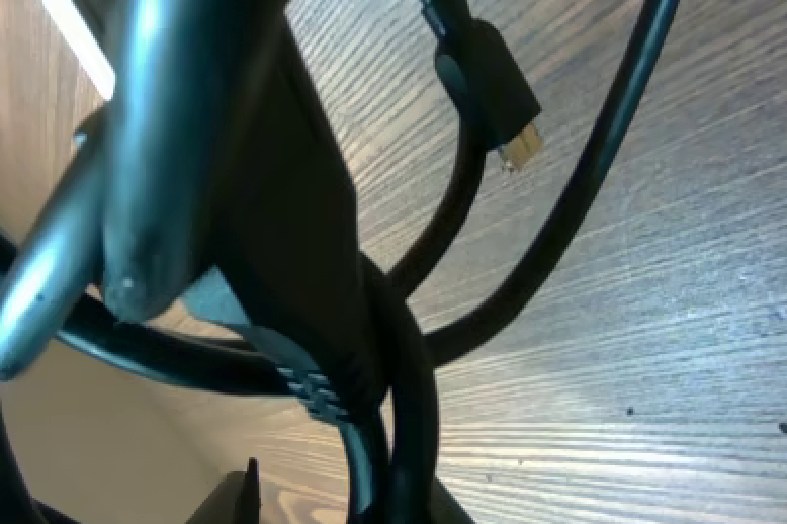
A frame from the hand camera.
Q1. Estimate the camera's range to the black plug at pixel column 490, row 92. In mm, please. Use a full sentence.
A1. The range from the camera to the black plug at pixel column 490, row 92 is 119 mm.

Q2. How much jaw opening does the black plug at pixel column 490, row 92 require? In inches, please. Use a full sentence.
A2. To fit around the black plug at pixel column 490, row 92, the fingers should spread 0.5 in.

